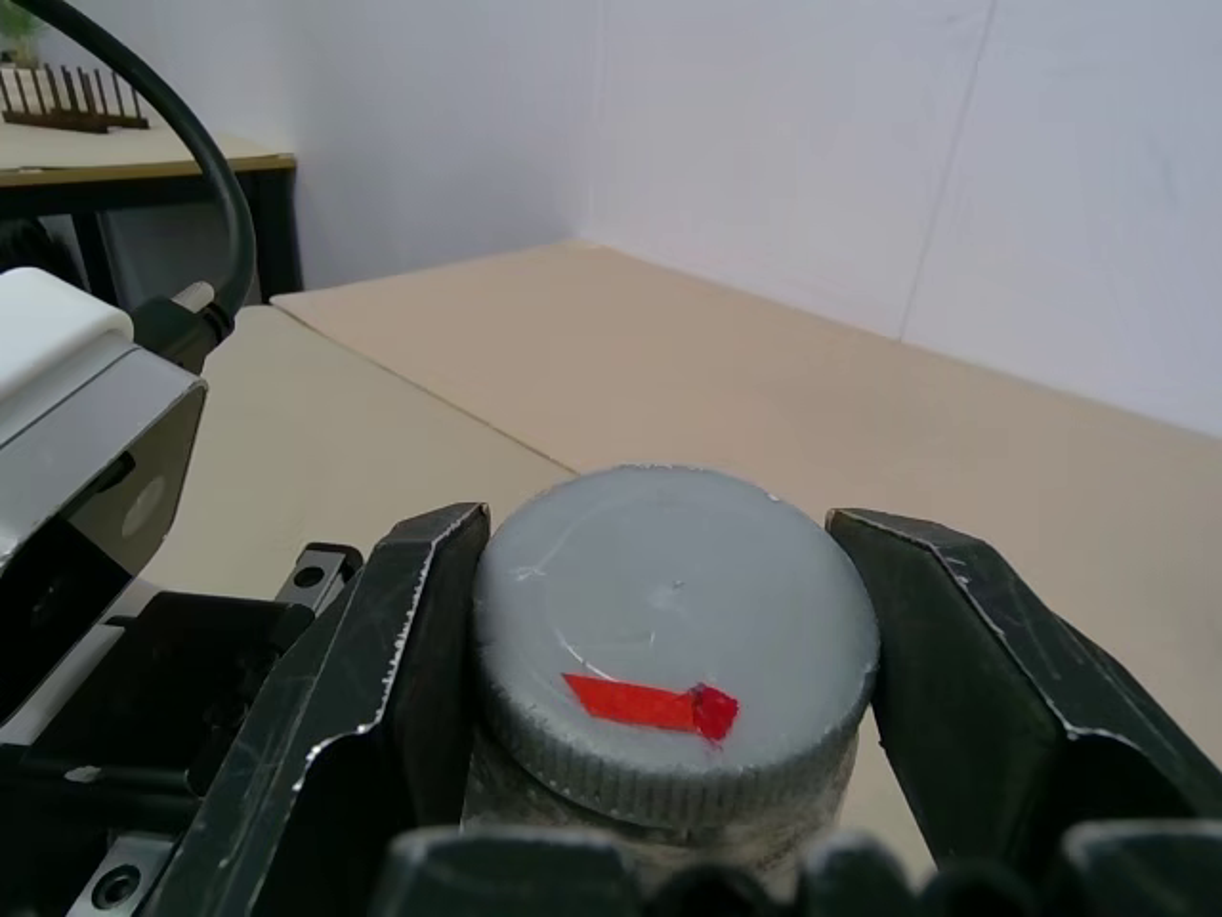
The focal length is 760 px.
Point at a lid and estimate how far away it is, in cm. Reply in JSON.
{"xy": [671, 623], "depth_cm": 7.9}
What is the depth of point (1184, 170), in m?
0.51
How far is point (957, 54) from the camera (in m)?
0.58
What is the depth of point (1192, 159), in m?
0.51
